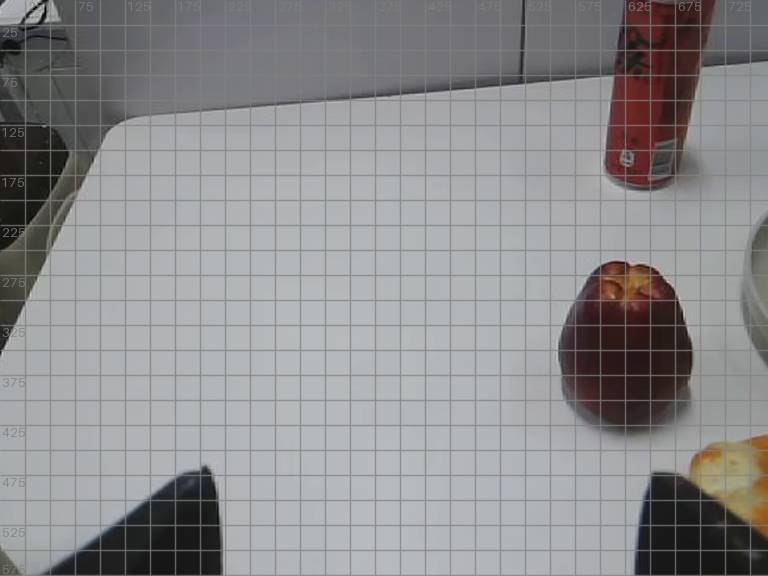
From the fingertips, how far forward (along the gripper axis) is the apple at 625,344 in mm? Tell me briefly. Approximately 244 mm.
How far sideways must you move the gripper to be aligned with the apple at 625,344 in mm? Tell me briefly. It comes to 106 mm to the right.
